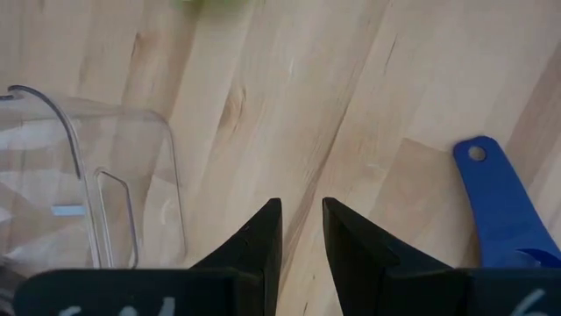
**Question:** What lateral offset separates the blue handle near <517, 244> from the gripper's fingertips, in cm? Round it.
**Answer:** 15 centimetres right

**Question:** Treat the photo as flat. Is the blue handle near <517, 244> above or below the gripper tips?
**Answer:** below

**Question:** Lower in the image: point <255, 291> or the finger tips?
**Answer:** point <255, 291>

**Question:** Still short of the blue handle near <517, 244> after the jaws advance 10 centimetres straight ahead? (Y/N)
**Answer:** N

